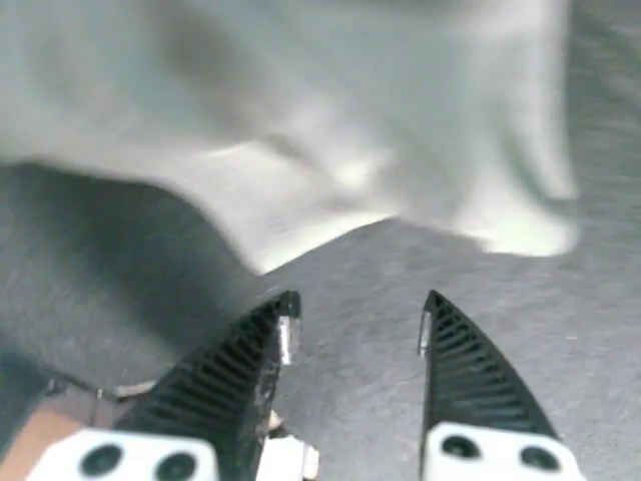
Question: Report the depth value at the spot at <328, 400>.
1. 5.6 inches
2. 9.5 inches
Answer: 2

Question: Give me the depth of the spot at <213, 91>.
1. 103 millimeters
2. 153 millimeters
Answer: 2

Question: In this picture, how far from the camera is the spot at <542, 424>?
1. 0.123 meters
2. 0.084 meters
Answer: 2

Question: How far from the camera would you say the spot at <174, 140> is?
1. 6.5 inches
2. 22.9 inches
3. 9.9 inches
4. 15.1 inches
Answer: 1

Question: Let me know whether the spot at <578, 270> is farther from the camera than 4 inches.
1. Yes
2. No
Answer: 1

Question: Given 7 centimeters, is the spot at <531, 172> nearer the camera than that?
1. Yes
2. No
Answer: 2

